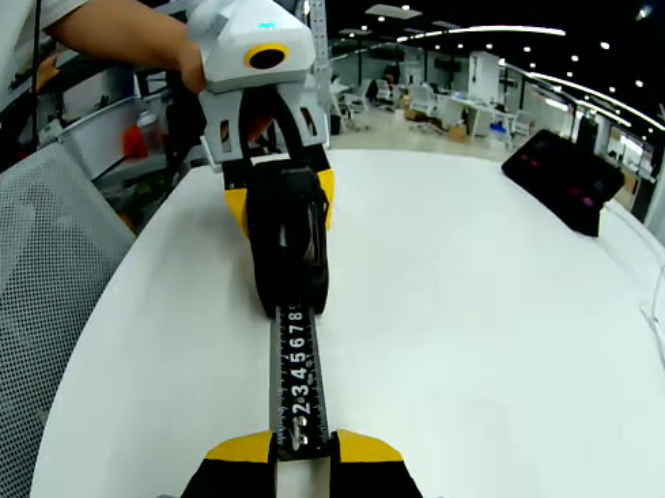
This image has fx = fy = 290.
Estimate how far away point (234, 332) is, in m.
0.178
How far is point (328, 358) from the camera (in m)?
0.162
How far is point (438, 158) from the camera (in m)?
0.439
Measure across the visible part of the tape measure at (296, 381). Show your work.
True size ≈ 2.1 cm
Edge pixels: (277, 382), (321, 381)
Size in the image = sqrt((321 - 277)^2 + (382 - 381)^2) = 44 px
